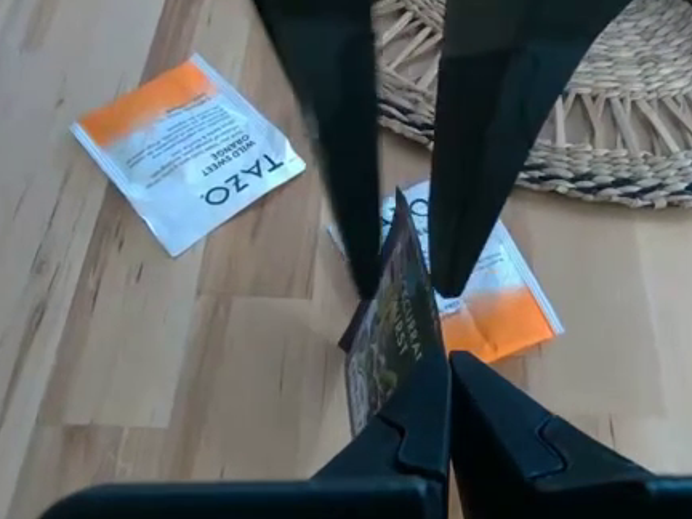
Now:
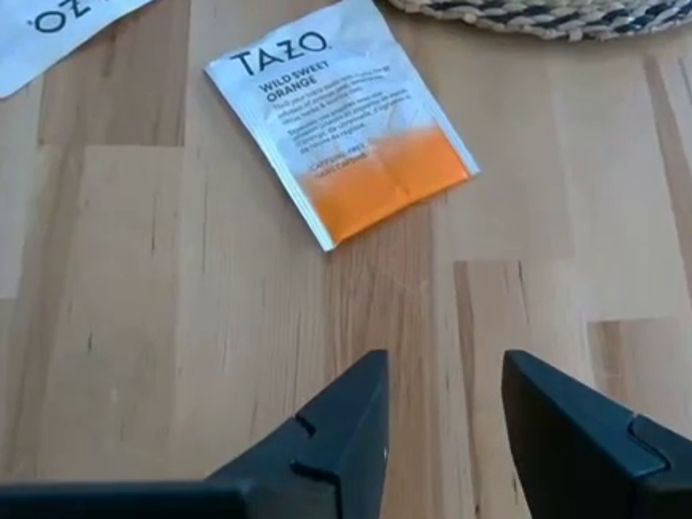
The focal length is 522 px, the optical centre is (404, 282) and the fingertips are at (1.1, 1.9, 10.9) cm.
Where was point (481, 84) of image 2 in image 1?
[571, 246]
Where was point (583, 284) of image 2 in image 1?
[676, 442]
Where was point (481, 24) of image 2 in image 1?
[572, 195]
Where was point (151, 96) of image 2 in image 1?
[287, 256]
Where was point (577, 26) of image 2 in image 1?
[661, 196]
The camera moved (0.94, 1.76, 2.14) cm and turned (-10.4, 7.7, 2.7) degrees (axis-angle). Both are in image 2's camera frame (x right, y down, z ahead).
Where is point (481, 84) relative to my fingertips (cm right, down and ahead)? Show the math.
In image 1: (571, 246)
Lens distortion: small
With the camera's turn undone = (571, 246) rotated by (10.4, -7.7, -2.7) degrees = (496, 145)
Parallax in y = 145 − 84 = 61 px
Pixels from centre = 145 − 282 = -137 px
Depth = (focal length × move down − pixels from centre × move ahead) / parallax = (522 × 1.76 − (-137) × 2.14) / 61 = (918.72 − (-293.18)) / 61 = 1211.9 / 61 = 19.9 cm
Right of the camera = (x − centre x) × depth / focal length = (481 − 404) × 19.9 / 522 = 2.9 cm
Down from the camera = (y − centre y) × depth / focal length = (84 − 282) × 19.9 / 522 = -7.5 cm
Offset = (right, down, depth) − fingertips = (2.9, -7.5, 19.9) − (1.1, 1.9, 10.9) = (1.8, -9.4, 9.0) cm
Would closing now pinch that exact spot? no
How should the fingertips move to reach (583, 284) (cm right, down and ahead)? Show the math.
In image 1: (676, 442)
Lens distortion: small
With the camera's turn undone = (676, 442) rotated by (10.4, -7.7, -2.7) degrees = (589, 327)
Parallax in y = 327 − 284 = 43 px
Pixels from centre = 327 − 282 = 45 px
Depth = (focal length × move down − pixels from centre × move ahead) / parallax = (522 × 1.76 − 45 × 2.14) / 43 = (918.72 − 96.3) / 43 = 822.42 / 43 = 19.1 cm
Right of the camera = (x − centre x) × depth / focal length = (583 − 404) × 19.1 / 522 = 6.5 cm
Down from the camera = (y − centre y) × depth / focal length = (284 − 282) × 19.1 / 522 = 0.1 cm
Offset = (right, down, depth) − fingertips = (6.5, 0.1, 19.1) − (1.1, 1.9, 10.9) = (5.4, -1.8, 8.2) cm
Would closing now pinch that exact spot? no
